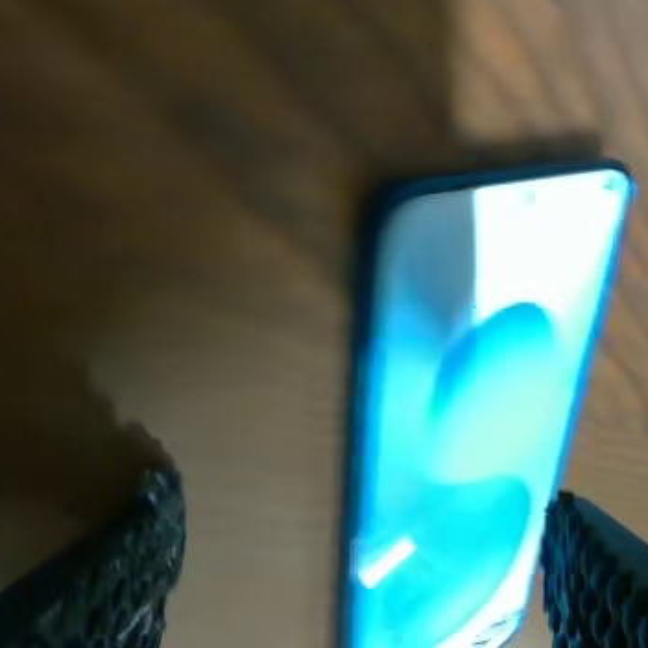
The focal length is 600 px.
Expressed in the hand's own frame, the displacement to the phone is 0.025 m right, 0.035 m up and 0.037 m forward.
